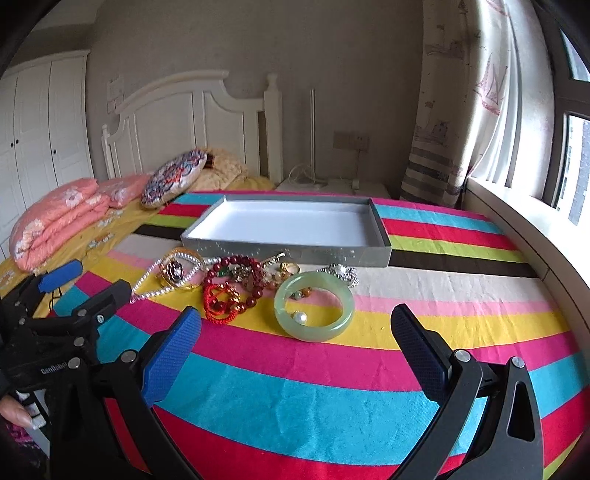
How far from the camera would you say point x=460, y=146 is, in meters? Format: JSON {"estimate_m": 0.471}
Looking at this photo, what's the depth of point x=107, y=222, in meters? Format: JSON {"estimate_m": 0.843}
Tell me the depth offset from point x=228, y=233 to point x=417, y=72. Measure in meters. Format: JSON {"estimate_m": 0.381}
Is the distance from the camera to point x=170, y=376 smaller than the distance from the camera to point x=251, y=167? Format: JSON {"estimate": true}
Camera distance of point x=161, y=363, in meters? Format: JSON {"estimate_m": 0.066}
